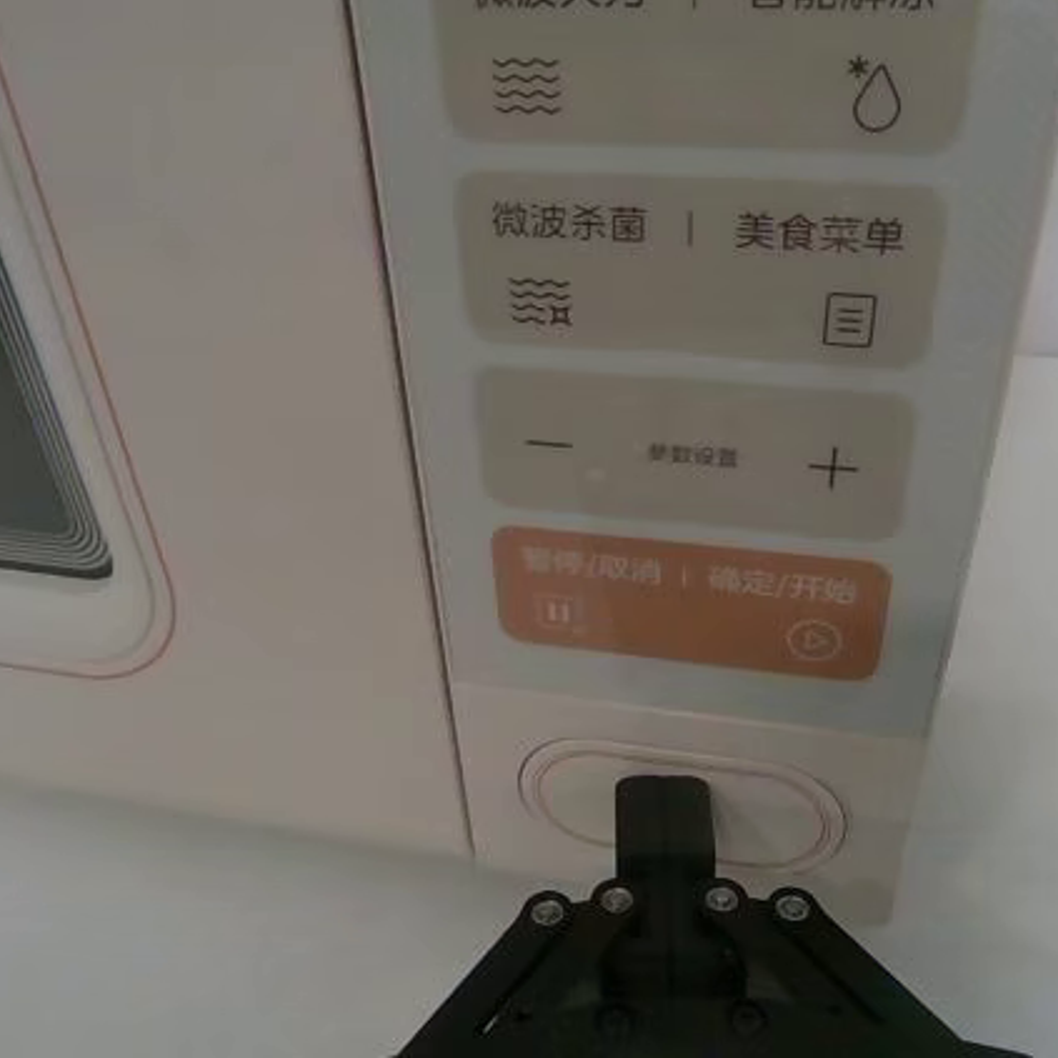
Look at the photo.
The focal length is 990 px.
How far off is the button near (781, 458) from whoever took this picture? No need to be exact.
13 centimeters.
